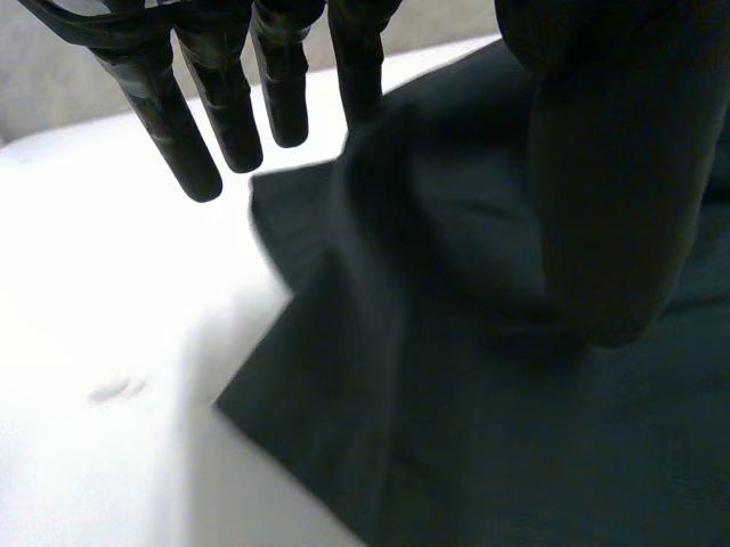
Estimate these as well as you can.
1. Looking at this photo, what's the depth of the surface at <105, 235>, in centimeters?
approximately 45.2 cm
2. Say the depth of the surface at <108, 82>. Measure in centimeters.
approximately 63.1 cm
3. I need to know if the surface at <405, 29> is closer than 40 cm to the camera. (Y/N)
N
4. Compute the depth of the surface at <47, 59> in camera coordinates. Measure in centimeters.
approximately 60.1 cm
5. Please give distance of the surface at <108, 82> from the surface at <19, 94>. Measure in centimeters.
approximately 11.8 cm
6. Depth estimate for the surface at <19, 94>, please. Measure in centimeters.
approximately 61.6 cm
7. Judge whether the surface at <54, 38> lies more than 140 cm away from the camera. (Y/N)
N
